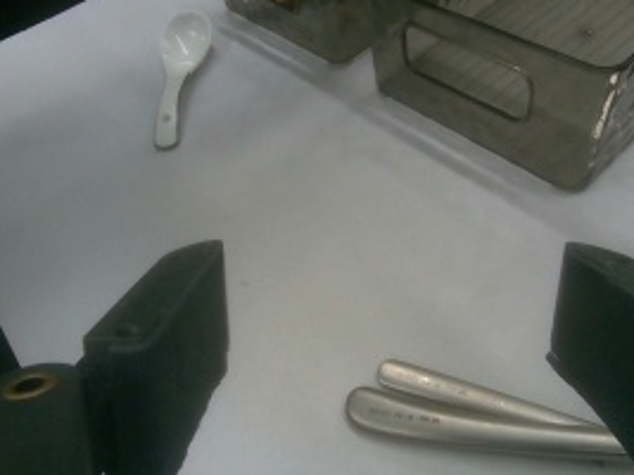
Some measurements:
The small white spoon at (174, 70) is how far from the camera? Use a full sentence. The small white spoon at (174, 70) has a depth from the camera of 39.2 cm.
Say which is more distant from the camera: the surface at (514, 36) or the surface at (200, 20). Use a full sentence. Comparing the surface at (200, 20) and the surface at (514, 36), the more distant object is the surface at (200, 20).
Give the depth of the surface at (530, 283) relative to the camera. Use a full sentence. The estimated depth of the surface at (530, 283) from the camera is 23.6 cm.
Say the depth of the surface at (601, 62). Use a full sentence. In camera coordinates, the surface at (601, 62) has a depth of 31.6 cm.
